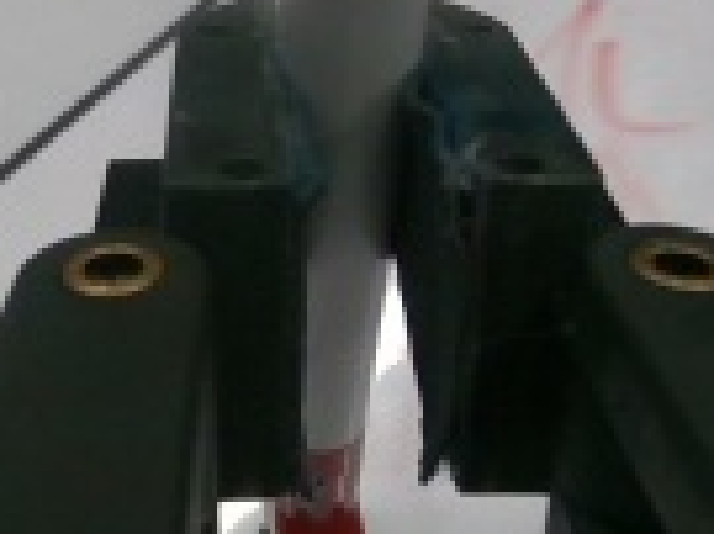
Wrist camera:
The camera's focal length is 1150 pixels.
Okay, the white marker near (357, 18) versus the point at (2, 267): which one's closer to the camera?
the white marker near (357, 18)
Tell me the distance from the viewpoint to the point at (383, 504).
17.0 cm
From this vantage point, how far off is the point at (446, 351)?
9.0 cm
